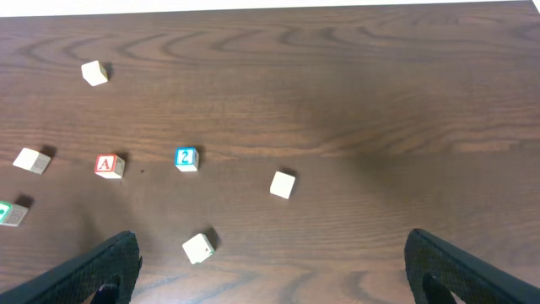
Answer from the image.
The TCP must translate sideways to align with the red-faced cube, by 25 cm to the left.
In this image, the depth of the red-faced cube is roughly 43 cm.
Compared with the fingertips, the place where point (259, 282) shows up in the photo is lower.
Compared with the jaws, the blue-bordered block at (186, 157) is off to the left.
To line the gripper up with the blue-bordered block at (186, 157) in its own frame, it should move 13 cm to the left and 12 cm down.
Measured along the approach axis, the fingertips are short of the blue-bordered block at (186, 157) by 32 cm.
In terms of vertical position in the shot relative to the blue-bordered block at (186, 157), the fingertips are further down.
